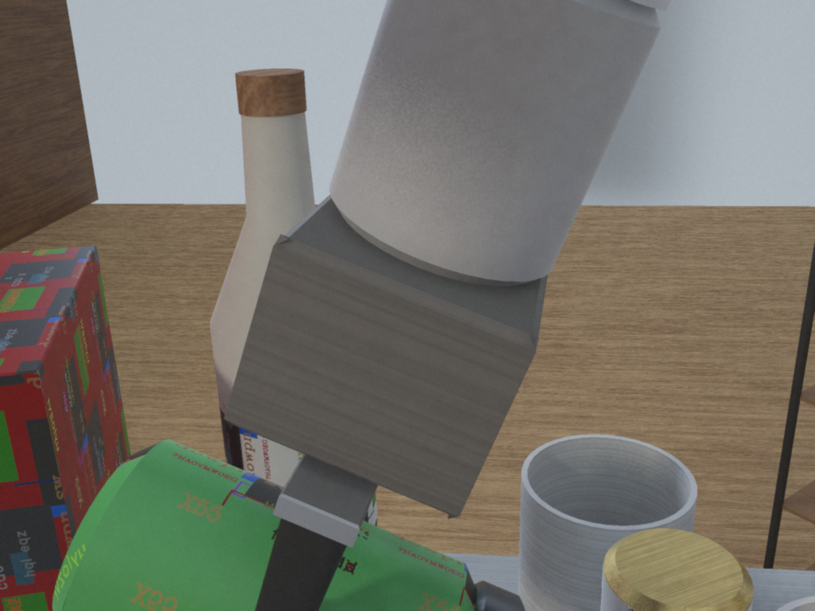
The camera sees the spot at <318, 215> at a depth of 0.2 metres.
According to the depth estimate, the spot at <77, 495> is 0.4 metres from the camera.
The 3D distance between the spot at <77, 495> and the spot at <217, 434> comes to 2.2 metres.
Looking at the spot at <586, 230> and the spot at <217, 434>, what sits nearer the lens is the spot at <217, 434>.
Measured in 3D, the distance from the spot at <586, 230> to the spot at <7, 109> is 3.0 metres.
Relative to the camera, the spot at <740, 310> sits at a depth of 3.3 metres.
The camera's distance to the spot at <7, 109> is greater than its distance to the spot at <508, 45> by 4.1 metres.
